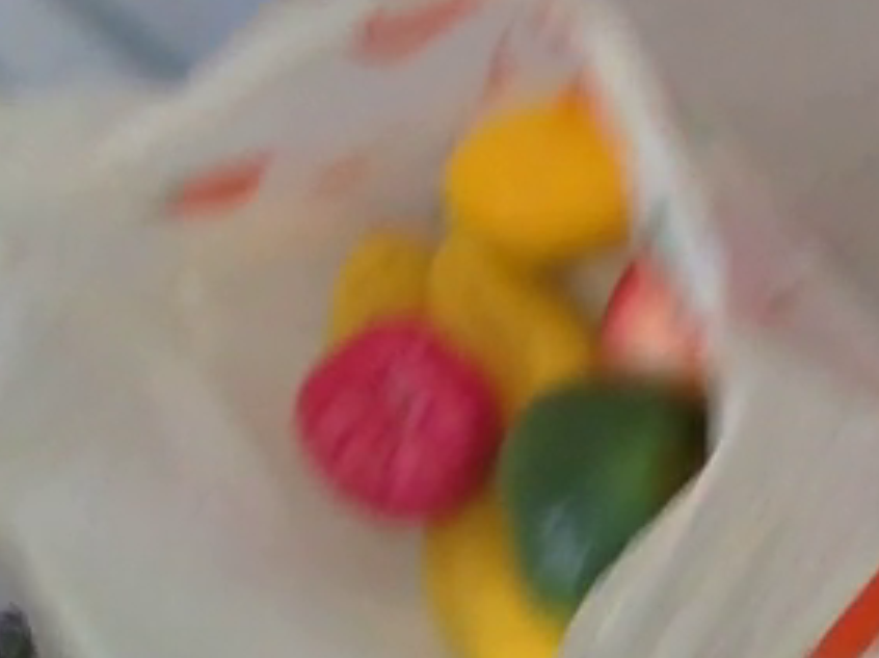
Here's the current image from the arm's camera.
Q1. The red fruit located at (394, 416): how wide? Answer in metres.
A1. Roughly 0.066 m.

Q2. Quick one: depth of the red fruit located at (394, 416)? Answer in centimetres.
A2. It's about 38.9 cm away.

